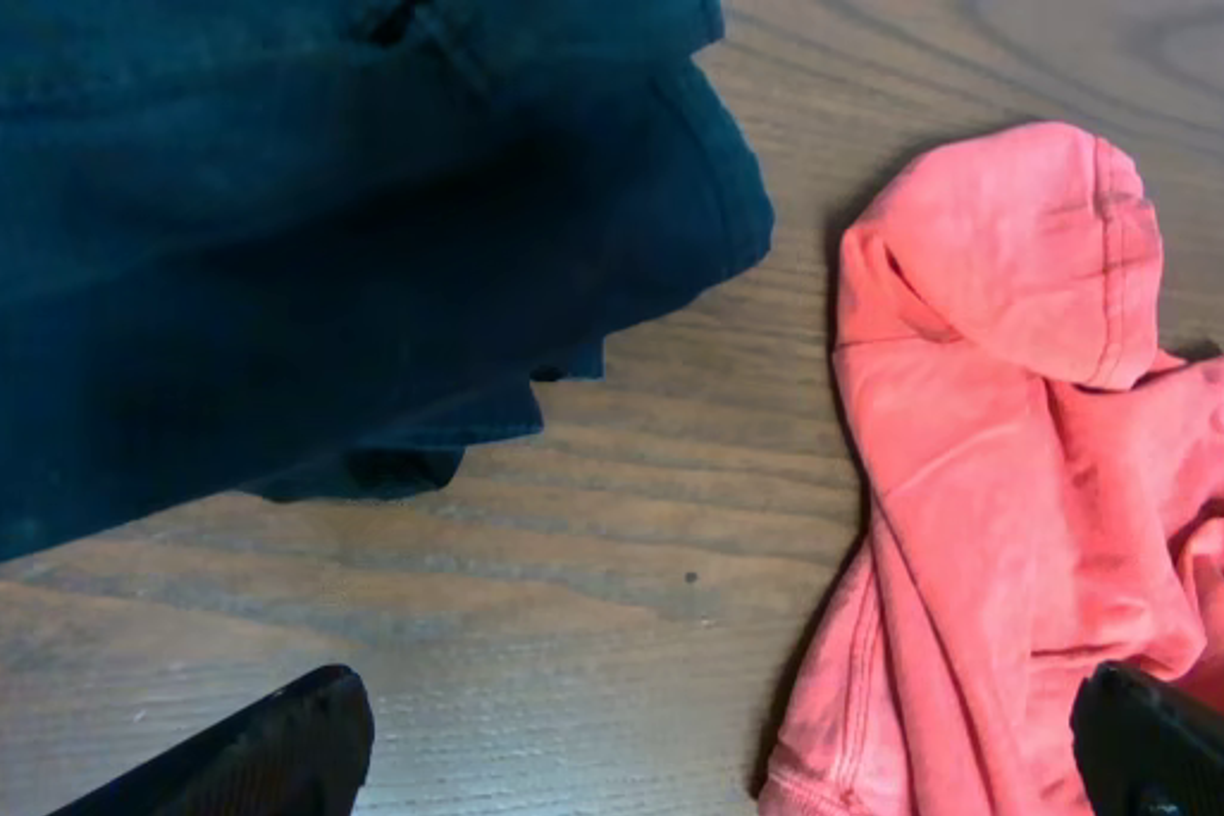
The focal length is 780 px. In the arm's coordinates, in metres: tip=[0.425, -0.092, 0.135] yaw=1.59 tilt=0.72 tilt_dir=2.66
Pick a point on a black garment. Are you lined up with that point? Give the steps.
Black garment: at (320, 204)
Where the gripper would land if it went straight down: (529, 617)
Offset right in the image ~ -0.054 m
Offset up in the image ~ 0.072 m
Image right, in the arm's axes = (cos(yaw), sin(yaw)) = (cos(1.59), sin(1.59)) = (-0.019, 1.000)
Image up, in the arm's axes = (-sin(yaw), cos(yaw)) = (-1.000, -0.019)
Move = offset right * image right + offset up * image up = -0.054 * (-0.019, 1.000) + 0.072 * (-1.000, -0.019) = (-0.071, -0.055) m
Target = tip + move = (0.425, -0.092) + (-0.071, -0.055) = (0.354, -0.147) m
Length of the move = sqrt((-0.071)**2 + (-0.055)**2) = 0.090 m
Lined up (within 0.02 m)? 0.090 >= 0.02, so no
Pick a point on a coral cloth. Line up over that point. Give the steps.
Coral cloth: at (1194, 521)
Where the gripper would land if it went straight down: (529, 617)
Offset right in the image ~ 0.264 m
Offset up in the image ~ 0.035 m
Image right, in the arm's axes = (cos(yaw), sin(yaw)) = (cos(1.59), sin(1.59)) = (-0.019, 1.000)
Image up, in the arm's axes = (-sin(yaw), cos(yaw)) = (-1.000, -0.019)
Move = offset right * image right + offset up * image up = 0.264 * (-0.019, 1.000) + 0.035 * (-1.000, -0.019) = (-0.040, 0.263) m
Target = tip + move = (0.425, -0.092) + (-0.040, 0.263) = (0.385, 0.171) m
Length of the move = sqrt((-0.040)**2 + 0.263**2) = 0.266 m
Already lined up (within 0.02 m)? 0.266 >= 0.02, so no
